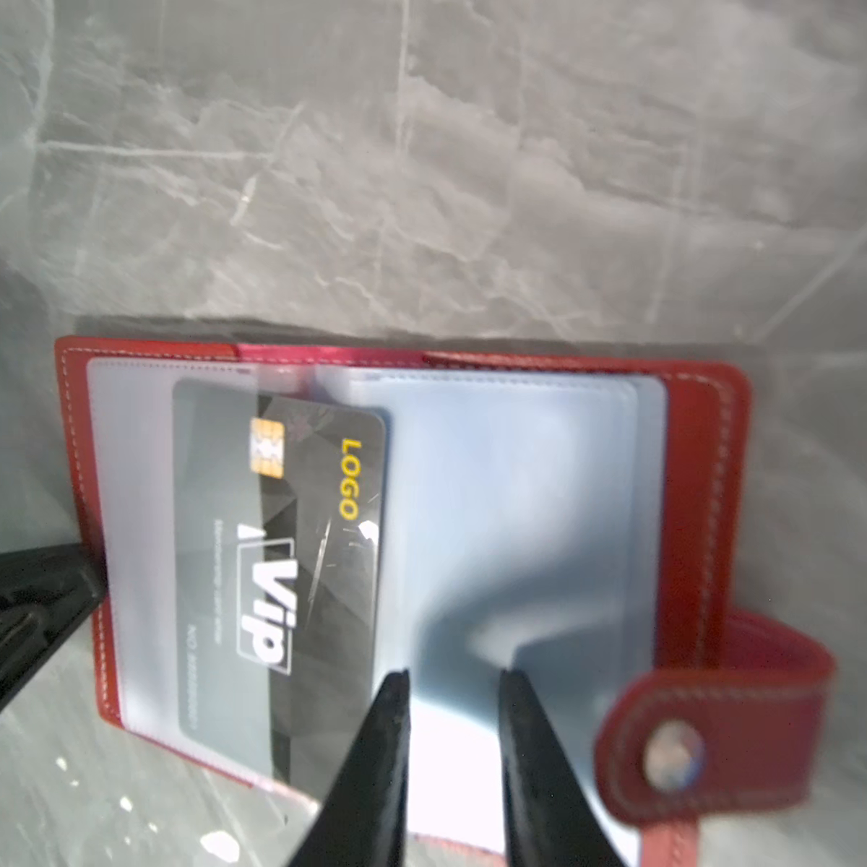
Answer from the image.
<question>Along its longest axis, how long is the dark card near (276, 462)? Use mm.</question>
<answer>92 millimeters.</answer>
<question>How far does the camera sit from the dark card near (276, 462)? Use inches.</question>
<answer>4.2 inches.</answer>
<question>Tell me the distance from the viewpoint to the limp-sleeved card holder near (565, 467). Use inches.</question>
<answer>3.5 inches.</answer>
